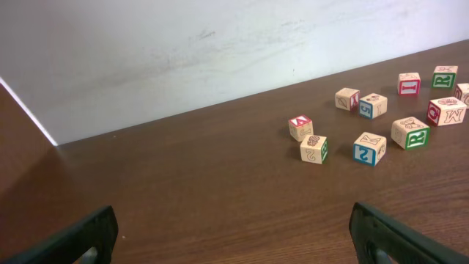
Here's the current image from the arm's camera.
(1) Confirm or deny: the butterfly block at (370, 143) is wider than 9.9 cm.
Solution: nope
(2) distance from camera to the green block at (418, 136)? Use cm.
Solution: 31.7 cm
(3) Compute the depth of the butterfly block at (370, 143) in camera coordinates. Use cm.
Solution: 31.3 cm
